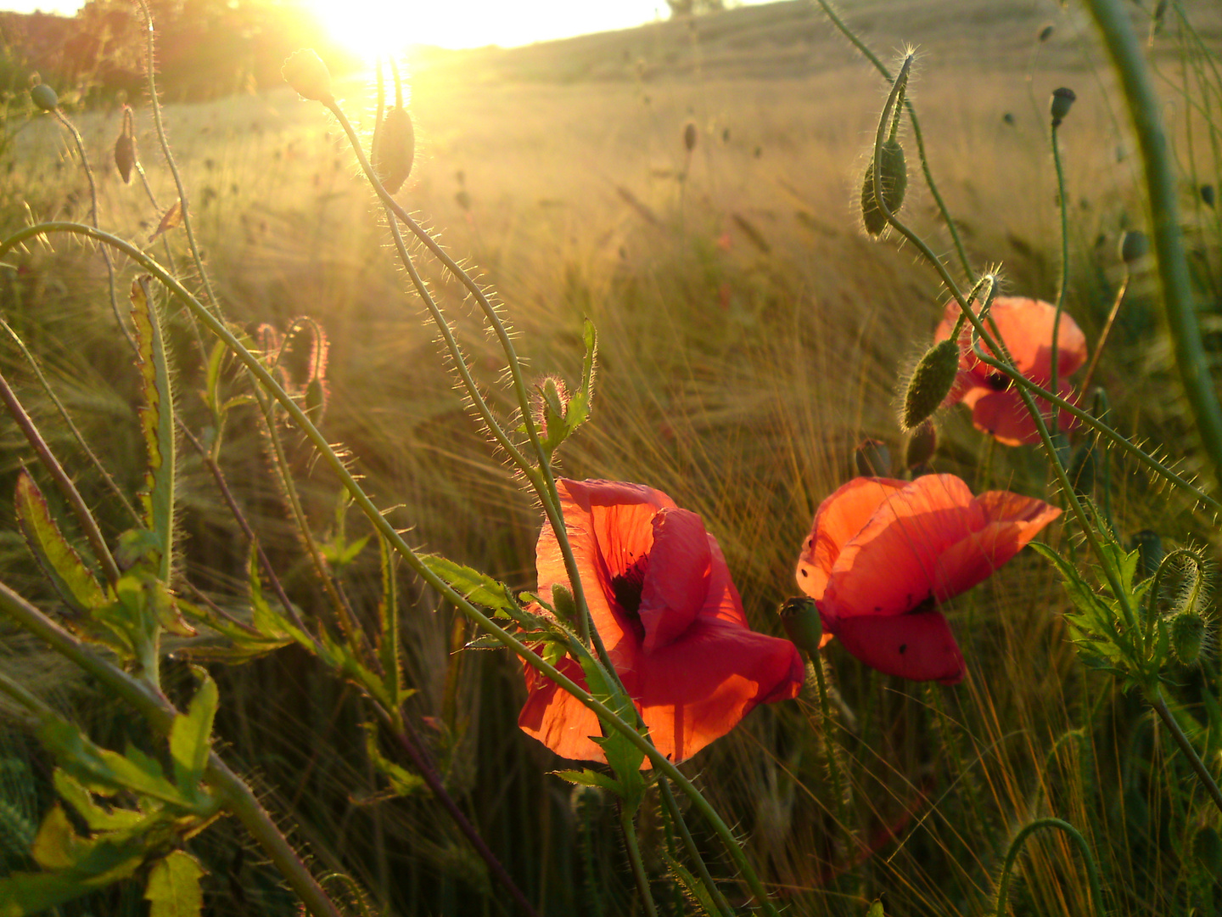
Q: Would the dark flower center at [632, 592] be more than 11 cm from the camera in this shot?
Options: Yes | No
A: Yes
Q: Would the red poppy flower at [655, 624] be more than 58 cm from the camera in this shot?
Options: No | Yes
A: No
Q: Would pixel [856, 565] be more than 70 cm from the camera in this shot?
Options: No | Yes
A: No
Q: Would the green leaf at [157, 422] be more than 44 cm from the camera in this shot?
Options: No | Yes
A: No
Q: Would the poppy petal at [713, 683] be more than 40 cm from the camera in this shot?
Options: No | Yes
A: No
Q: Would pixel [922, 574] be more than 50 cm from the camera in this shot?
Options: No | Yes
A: No
